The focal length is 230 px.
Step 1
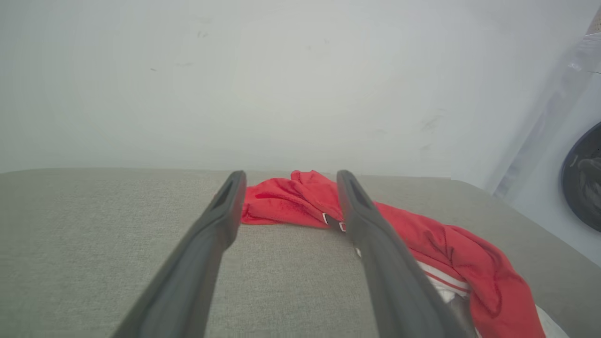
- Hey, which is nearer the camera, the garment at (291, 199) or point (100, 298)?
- Point (100, 298).
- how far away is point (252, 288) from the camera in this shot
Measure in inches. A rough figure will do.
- 9 in.
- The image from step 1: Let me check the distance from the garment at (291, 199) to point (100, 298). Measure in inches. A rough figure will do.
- 9 in.
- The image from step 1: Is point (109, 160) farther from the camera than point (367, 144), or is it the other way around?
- Point (367, 144).
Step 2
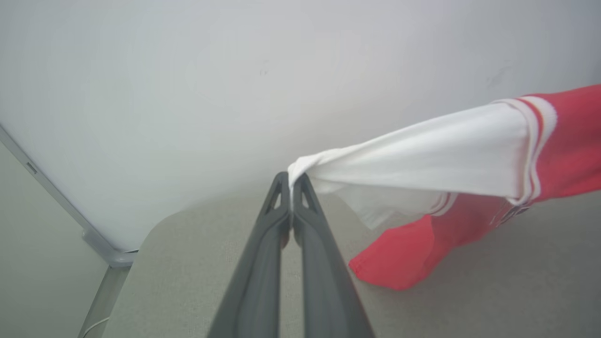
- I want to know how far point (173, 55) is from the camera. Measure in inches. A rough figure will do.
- 22 in.
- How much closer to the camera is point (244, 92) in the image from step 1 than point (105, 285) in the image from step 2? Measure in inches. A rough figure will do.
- 7 in.
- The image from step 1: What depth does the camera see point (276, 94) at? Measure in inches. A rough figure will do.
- 24 in.
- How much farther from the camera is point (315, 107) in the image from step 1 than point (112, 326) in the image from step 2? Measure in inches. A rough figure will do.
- 12 in.
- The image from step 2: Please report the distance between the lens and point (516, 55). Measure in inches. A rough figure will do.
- 25 in.
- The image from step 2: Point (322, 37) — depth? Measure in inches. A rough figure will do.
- 22 in.
